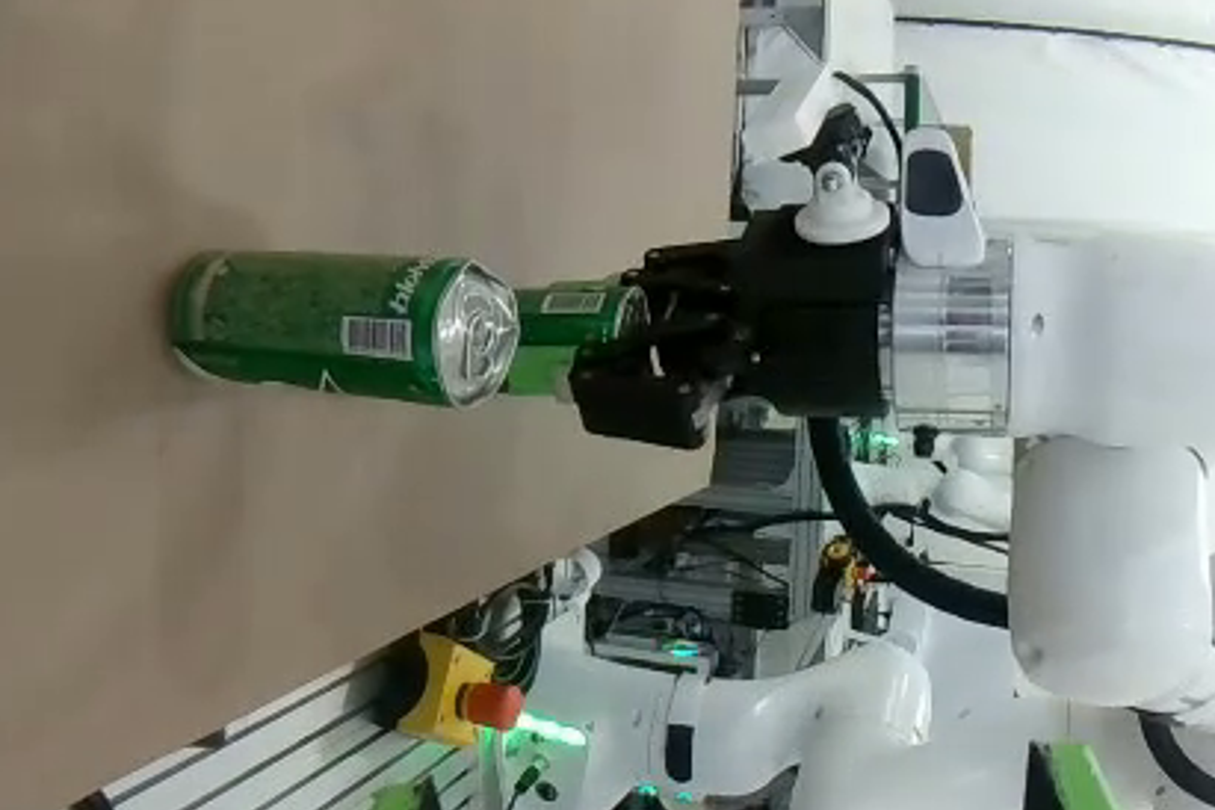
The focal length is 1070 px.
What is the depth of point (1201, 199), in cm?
377.4
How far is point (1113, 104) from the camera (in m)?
3.84
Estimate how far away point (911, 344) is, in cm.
43.1
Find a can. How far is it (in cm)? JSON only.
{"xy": [400, 329], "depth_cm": 34.6}
